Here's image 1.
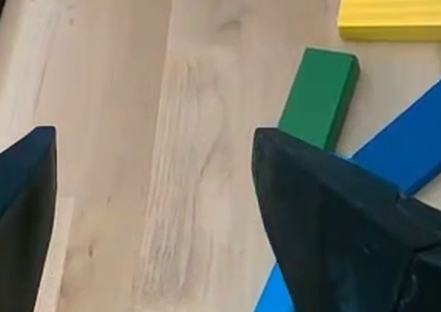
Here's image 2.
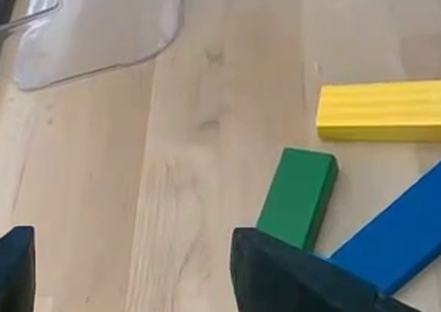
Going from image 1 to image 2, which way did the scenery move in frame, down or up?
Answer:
down
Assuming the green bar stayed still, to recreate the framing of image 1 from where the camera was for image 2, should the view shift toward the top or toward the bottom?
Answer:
toward the bottom
